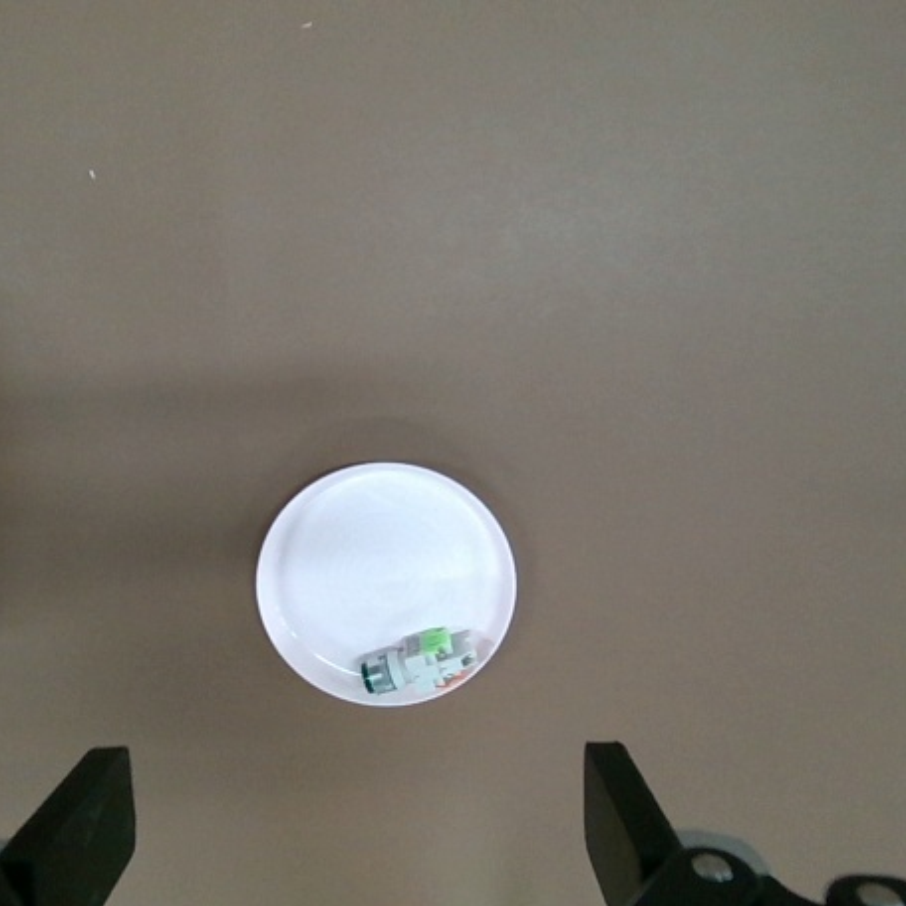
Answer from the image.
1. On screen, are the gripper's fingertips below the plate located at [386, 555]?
Yes.
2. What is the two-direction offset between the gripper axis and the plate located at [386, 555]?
You'd move 0.2 cm to the left and 4.0 cm down.
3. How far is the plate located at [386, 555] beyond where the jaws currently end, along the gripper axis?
Around 39.0 cm to go.
